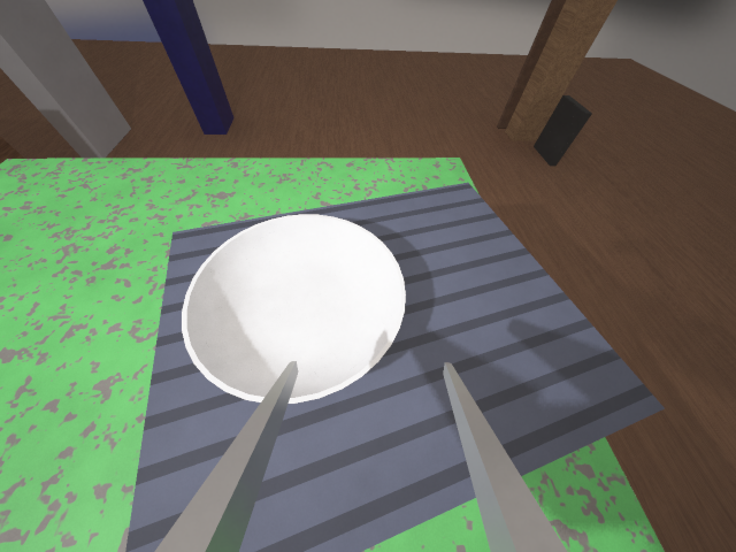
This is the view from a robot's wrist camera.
Along the tool's pointing axis, how far past the tip is the bowl at (293, 307)? A rough figure will do. Answer in a sentence.
Along where the gripper points, the separation between its tips and the bowl at (293, 307) is 84 millimeters.
how much to nudge the hand left or right for the bowl at (293, 307)
A rough figure will do. Answer in a sentence.
I need to move sideways to line up with the bowl at (293, 307), and the move is 65 millimeters to the left.
How far should I advance the hand so its fingertips are level with pixel (146, 216)? A rough figure will do. Answer in a sentence.
The approach-axis offset between the TCP and pixel (146, 216) is 167 millimeters.
How much should the end effector move right or left, up or down, and forward or back to get to pixel (24, 207)? A rough figure will do. Answer in a sentence.
Reaching pixel (24, 207) means the fingers travel 365 millimeters to the left, 46 millimeters up and 165 millimeters forward.
How much lateral travel brings the tool tip in line with pixel (146, 216)? A rough figure will do. Answer in a sentence.
The lateral shift required before the jaws line up with pixel (146, 216) is 238 millimeters to the left.
Left or right: where is pixel (481, 303) relative to the jaws? Answer in a sentence.
Pixel (481, 303) is positioned to the gripper's right.
